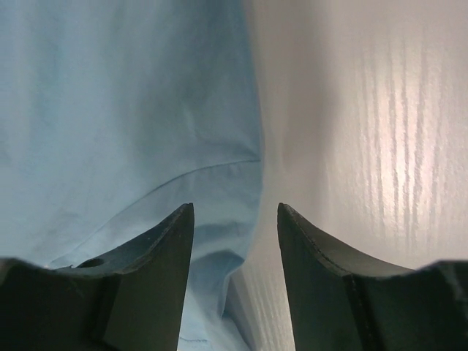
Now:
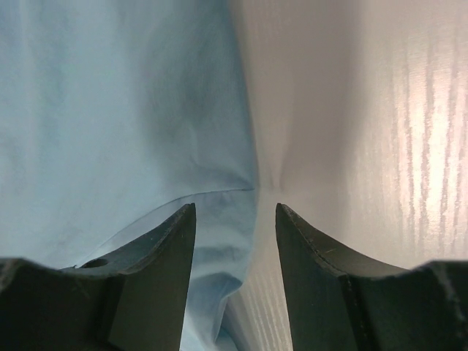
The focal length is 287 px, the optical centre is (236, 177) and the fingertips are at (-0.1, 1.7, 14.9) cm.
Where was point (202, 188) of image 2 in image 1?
[208, 162]
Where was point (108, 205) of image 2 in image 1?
[105, 185]
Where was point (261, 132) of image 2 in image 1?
[266, 106]
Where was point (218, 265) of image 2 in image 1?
[222, 242]
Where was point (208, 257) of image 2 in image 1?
[212, 235]
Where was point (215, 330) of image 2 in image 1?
[220, 306]
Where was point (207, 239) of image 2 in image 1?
[212, 215]
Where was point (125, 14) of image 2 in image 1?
out of view
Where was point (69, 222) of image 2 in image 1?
[61, 208]
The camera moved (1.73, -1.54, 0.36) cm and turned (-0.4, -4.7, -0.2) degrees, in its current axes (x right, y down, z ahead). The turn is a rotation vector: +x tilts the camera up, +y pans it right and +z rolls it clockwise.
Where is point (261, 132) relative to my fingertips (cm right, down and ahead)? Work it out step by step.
Match in image 1: (266, 106)
Lens distortion: small
With the camera's turn undone = (266, 106) rotated by (0.4, 4.7, 0.2) degrees = (290, 103)
Disparity in x = 290 - 261 = 29 px
Pixels from centre = 290 - 236 = 54 px
Depth = (focal length * move right - pixels from centre * move ahead) / disparity = (287 * 1.73 - 54 * 0.36) / 29 = (496.51 - 19.44) / 29 = 477.07 / 29 = 16.5 cm
Right of the camera = (x - centre x) * depth / focal length = (261 - 236) * 16.5 / 287 = 1.4 cm
Down from the camera = (y - centre y) * depth / focal length = (132 - 177) * 16.5 / 287 = -2.6 cm
Offset = (right, down, depth) - fingertips = (1.4, -2.6, 16.5) - (-0.1, 1.7, 14.9) = (1.5, -4.3, 1.6) cm
Would closing now pinch that exact spot? no
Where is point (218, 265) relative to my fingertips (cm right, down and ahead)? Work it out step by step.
Match in image 1: (222, 242)
Lens distortion: small
With the camera's turn undone = (222, 242) rotated by (0.4, 4.7, 0.2) degrees = (245, 240)
Disparity in x = 245 - 218 = 27 px
Pixels from centre = 245 - 236 = 9 px
Depth = (focal length * move right - pixels from centre * move ahead) / disparity = (287 * 1.73 - 9 * 0.36) / 27 = (496.51 - 3.24) / 27 = 493.27 / 27 = 18.3 cm
Right of the camera = (x - centre x) * depth / focal length = (218 - 236) * 18.3 / 287 = -1.1 cm
Down from the camera = (y - centre y) * depth / focal length = (265 - 177) * 18.3 / 287 = 5.6 cm
Offset = (right, down, depth) - fingertips = (-1.1, 5.6, 18.3) - (-0.1, 1.7, 14.9) = (-1.0, 3.9, 3.4) cm
Would closing now pinch that exact spot? no
